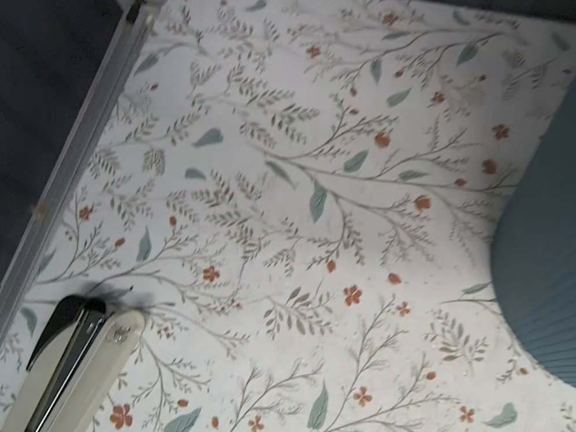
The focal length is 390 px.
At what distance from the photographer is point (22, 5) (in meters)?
0.459

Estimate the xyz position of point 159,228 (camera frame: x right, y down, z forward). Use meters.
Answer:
(-0.115, 0.015, 0.392)

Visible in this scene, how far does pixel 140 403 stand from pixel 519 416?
30.5 cm

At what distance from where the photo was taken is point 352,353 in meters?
0.310

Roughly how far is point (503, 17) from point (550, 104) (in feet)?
0.375

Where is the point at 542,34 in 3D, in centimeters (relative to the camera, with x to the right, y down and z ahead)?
(27.7, -18.3, 40.4)

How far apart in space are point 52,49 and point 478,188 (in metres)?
0.468

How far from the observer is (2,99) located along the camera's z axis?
1.462 feet

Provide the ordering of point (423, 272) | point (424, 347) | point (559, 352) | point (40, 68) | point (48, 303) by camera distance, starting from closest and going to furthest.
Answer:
point (559, 352)
point (424, 347)
point (423, 272)
point (48, 303)
point (40, 68)

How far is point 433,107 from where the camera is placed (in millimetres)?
392

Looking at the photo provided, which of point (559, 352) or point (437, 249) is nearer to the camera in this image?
point (559, 352)

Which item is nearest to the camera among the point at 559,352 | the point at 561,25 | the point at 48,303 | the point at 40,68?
the point at 559,352

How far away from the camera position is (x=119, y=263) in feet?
1.262

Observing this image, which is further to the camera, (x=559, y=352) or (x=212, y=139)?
(x=212, y=139)

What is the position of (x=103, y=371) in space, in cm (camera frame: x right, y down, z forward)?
(-14.5, 12.0, 33.4)

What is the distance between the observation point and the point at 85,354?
32.9 cm

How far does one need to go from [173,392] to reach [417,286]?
22.0 centimetres

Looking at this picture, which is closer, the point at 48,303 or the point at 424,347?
the point at 424,347

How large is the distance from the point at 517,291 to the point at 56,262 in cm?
39.8

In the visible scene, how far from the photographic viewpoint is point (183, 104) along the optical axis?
0.447 m

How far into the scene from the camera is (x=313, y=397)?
0.993 ft

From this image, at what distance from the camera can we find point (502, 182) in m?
0.345

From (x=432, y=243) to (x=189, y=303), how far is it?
8.71 inches
